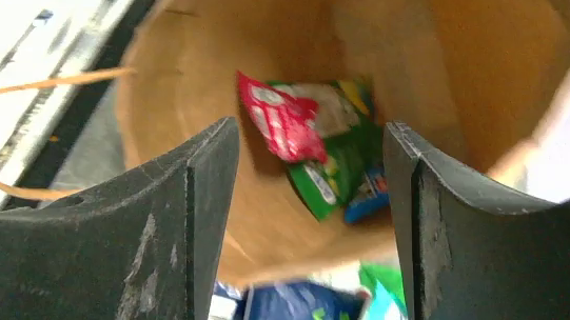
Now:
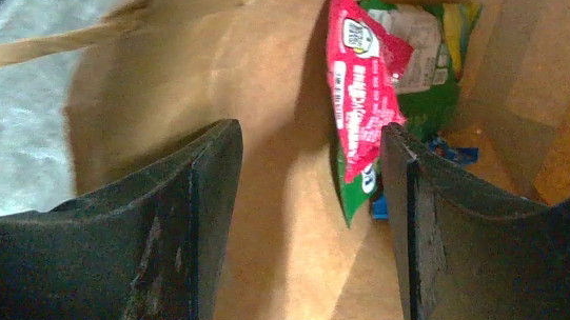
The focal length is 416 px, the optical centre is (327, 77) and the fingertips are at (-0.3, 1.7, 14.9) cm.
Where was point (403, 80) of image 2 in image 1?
[323, 126]
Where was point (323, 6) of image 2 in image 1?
[236, 83]
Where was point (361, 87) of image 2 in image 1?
[280, 121]
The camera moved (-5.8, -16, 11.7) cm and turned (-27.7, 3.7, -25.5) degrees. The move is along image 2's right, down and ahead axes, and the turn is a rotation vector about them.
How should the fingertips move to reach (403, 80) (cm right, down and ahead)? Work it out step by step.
Same point in image 1: (323, 126)
Lens distortion: small
Corrected for the turn = (323, 126) rotated by (27.7, -3.7, 25.5) degrees = (320, -89)
Disparity in y = -89 - 80 = -169 px
Pixels from centre = -89 - 77 = -166 px
Depth = (focal length × move down - pixels from centre × move ahead) / disparity = (416 × (-16) - (-166) × 11.7) / (-169) = (-6656 - (-1942.2)) / (-169) = -4713.8 / (-169) = 27.9 cm
Right of the camera = (x - centre x) × depth / focal length = (403 - 327) × 27.9 / 416 = 5.1 cm
Down from the camera = (y - centre y) × depth / focal length = (80 - 77) × 27.9 / 416 = 0.2 cm
Offset = (right, down, depth) - fingertips = (5.1, 0.2, 27.9) - (-0.3, 1.7, 14.9) = (5.4, -1.5, 13.0) cm
Between the fingers? no
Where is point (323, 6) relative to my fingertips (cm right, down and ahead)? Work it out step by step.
Same point in image 1: (236, 83)
Lens distortion: small
Corrected for the turn = (236, 83) rotated by (27.7, -3.7, 25.5) degrees = (249, -185)
Disparity in y = -185 - 6 = -191 px
Pixels from centre = -185 - 77 = -262 px
Depth = (focal length × move down - pixels from centre × move ahead) / disparity = (416 × (-16) - (-262) × 11.7) / (-191) = (-6656 - (-3065.4)) / (-191) = -3590.6 / (-191) = 18.8 cm
Right of the camera = (x - centre x) × depth / focal length = (323 - 327) × 18.8 / 416 = -0.2 cm
Down from the camera = (y - centre y) × depth / focal length = (6 - 77) × 18.8 / 416 = -3.2 cm
Offset = (right, down, depth) - fingertips = (-0.2, -3.2, 18.8) - (-0.3, 1.7, 14.9) = (0.1, -4.9, 3.9) cm
Between the fingers? no
